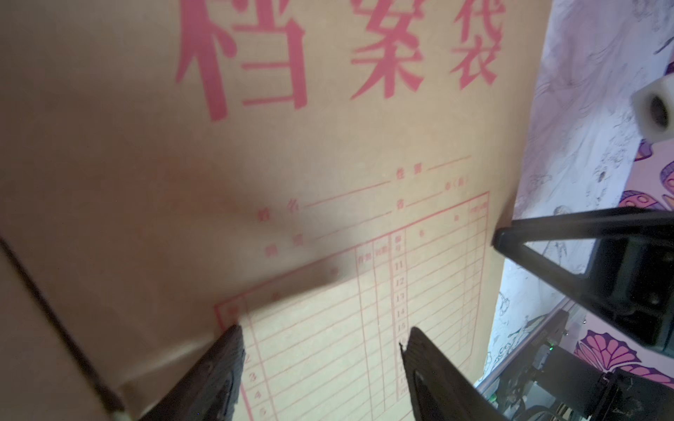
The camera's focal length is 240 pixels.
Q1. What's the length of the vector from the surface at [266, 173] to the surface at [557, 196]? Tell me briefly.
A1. They're about 12.6 inches apart.

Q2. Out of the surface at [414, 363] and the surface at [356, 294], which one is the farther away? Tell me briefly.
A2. My answer is the surface at [356, 294].

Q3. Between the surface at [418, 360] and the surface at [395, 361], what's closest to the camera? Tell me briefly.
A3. The surface at [418, 360], by the look of it.

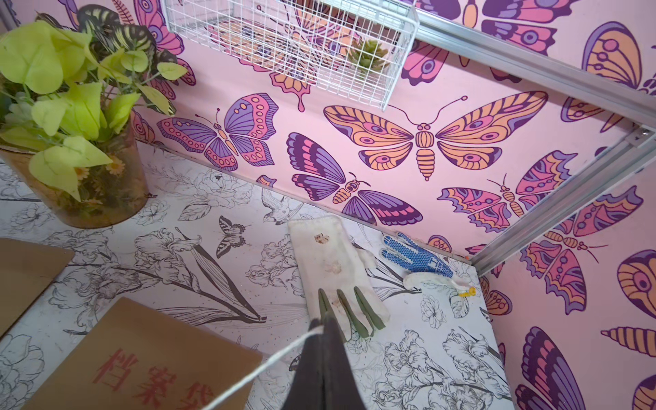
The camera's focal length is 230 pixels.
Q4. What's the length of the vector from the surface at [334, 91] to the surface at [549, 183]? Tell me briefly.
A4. They're about 18.3 inches apart.

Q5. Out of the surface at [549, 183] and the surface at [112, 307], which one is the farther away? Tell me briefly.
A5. My answer is the surface at [549, 183].

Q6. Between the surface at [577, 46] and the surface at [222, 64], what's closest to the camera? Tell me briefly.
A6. The surface at [577, 46], by the look of it.

